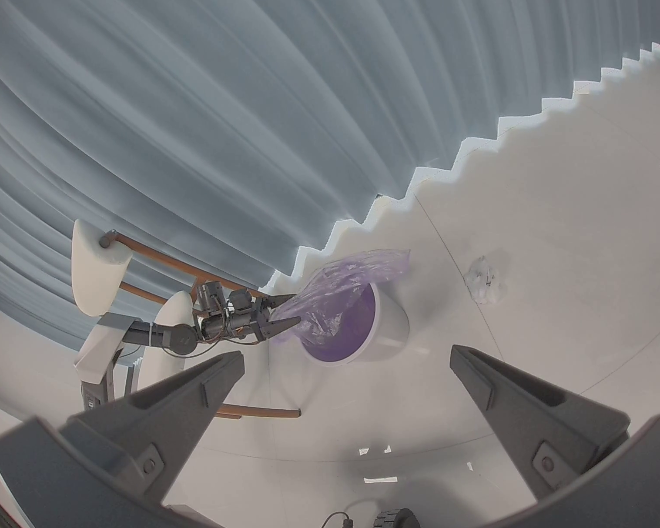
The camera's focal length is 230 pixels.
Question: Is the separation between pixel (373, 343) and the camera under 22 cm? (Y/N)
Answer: N

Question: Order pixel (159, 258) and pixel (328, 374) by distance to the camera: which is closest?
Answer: pixel (159, 258)

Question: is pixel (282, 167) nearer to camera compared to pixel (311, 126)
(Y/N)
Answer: N

